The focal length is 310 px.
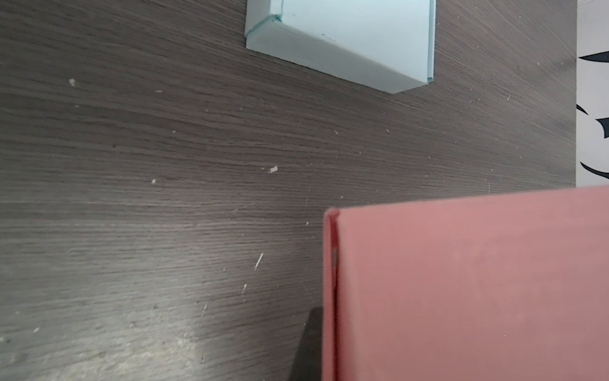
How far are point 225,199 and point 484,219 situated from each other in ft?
0.532

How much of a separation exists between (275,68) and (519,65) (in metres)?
0.426

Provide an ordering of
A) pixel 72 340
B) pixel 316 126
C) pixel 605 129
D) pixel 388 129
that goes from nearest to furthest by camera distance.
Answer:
pixel 72 340 → pixel 316 126 → pixel 388 129 → pixel 605 129

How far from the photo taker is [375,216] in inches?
2.90

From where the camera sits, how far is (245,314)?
8.60 inches

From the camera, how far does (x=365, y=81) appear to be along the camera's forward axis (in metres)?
0.250

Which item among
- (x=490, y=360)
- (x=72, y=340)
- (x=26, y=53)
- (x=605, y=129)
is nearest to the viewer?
(x=490, y=360)

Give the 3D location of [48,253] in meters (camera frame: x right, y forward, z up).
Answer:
(-0.117, 0.162, -0.026)

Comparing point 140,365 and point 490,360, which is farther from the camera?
point 140,365

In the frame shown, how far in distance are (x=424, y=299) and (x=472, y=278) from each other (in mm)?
11

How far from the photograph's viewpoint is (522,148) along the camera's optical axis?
446 mm

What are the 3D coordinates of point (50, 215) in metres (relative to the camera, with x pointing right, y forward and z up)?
(-0.117, 0.161, -0.010)

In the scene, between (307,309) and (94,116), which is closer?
(94,116)

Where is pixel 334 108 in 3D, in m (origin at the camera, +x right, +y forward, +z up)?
(0.025, 0.245, 0.063)

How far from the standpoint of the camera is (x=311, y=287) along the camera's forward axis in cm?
24.5

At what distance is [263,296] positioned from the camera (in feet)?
0.735

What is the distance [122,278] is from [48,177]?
0.191 ft

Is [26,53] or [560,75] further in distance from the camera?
[560,75]

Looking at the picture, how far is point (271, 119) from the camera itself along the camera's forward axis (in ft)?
0.709

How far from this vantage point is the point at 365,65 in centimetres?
21.9

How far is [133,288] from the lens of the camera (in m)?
0.182

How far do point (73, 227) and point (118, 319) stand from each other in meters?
0.050

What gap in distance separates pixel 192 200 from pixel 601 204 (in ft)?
0.605
